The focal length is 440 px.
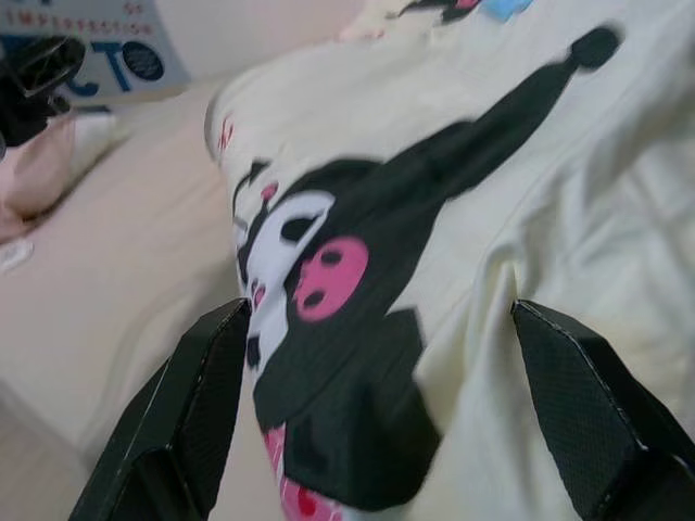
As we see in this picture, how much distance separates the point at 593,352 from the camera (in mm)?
82

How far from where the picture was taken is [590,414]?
0.08 meters

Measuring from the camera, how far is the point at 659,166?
0.14 m

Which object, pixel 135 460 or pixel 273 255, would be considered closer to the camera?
pixel 135 460

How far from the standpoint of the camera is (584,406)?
0.257ft

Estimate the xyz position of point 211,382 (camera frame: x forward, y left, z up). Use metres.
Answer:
(0.081, 0.025, -0.024)

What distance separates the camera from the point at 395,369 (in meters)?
0.13

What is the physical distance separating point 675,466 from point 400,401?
0.07m

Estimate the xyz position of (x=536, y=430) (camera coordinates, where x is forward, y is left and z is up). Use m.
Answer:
(0.101, -0.045, -0.041)

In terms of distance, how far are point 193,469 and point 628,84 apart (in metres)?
0.17

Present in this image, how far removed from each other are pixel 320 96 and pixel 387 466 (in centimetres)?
29.6

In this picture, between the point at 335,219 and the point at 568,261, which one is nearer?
the point at 568,261

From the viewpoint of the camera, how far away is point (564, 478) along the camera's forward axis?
0.281ft

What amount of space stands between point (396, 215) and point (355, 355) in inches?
2.54

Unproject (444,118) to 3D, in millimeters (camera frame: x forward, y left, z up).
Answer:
(228, -52, 71)

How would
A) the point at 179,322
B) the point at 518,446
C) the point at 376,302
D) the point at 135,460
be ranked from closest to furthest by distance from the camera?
the point at 135,460 → the point at 518,446 → the point at 376,302 → the point at 179,322

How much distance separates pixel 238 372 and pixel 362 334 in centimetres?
6.2

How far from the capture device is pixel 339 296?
0.564 ft

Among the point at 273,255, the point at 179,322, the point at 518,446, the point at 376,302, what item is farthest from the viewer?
the point at 179,322

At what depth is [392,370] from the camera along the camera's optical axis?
0.13m

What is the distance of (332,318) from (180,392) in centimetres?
9.6

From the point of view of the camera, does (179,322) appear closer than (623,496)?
No

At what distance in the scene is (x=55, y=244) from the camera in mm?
789
